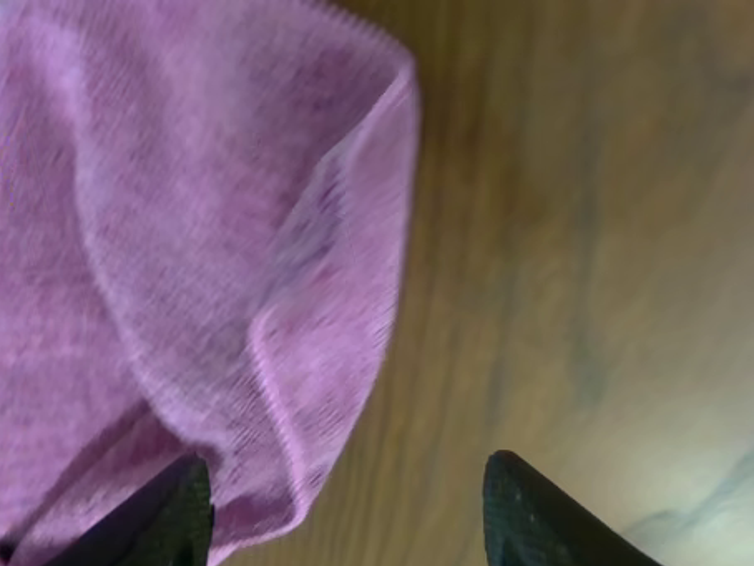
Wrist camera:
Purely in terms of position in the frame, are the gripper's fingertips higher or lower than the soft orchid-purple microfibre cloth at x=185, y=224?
lower
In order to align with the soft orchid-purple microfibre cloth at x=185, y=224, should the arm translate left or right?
left
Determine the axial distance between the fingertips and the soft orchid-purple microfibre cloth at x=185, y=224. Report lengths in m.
0.093
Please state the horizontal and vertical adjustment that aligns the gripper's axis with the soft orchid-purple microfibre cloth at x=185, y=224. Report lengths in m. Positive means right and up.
-0.050, 0.021
